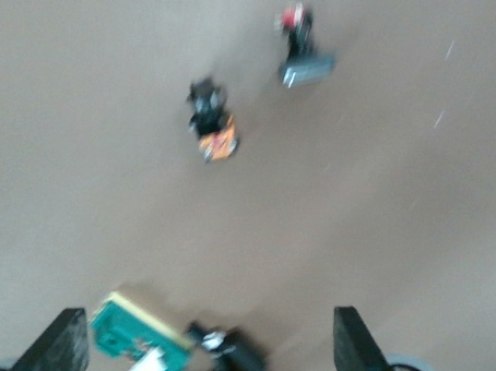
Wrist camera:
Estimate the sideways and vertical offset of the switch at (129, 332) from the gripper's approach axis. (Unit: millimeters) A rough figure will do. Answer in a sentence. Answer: In gripper coordinates, pointing the fingers straight at the switch at (129, 332) calls for a shift of 110 mm left and 162 mm down.
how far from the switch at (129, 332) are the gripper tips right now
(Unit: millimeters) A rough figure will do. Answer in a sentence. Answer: The switch at (129, 332) is located 355 mm from the end effector's fingertips.
